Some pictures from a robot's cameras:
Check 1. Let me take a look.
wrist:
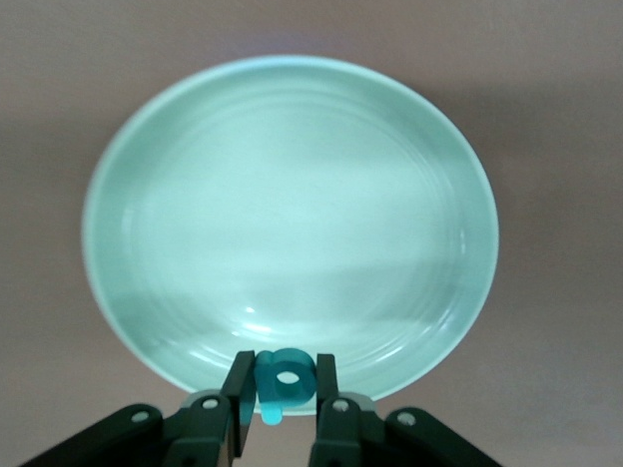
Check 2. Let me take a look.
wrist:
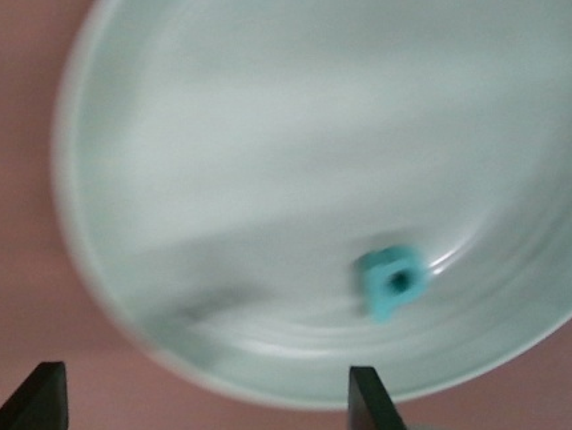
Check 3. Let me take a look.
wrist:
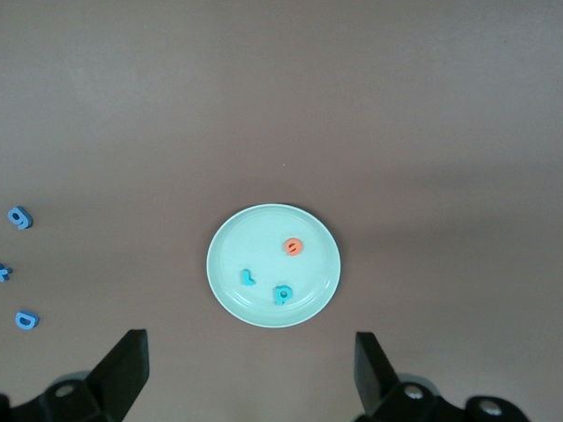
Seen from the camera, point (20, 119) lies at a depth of 50.8 cm.
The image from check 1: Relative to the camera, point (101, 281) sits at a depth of 19.1 cm.
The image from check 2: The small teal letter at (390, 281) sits 21.3 cm from the camera.
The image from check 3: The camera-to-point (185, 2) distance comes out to 46.3 cm.
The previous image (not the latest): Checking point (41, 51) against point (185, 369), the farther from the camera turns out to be point (185, 369).
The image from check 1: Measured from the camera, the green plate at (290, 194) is 19.4 cm away.
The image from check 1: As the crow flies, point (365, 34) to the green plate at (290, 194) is 8.0 cm.
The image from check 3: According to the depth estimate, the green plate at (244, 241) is 54.4 cm from the camera.
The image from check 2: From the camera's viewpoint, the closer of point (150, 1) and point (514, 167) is point (150, 1).
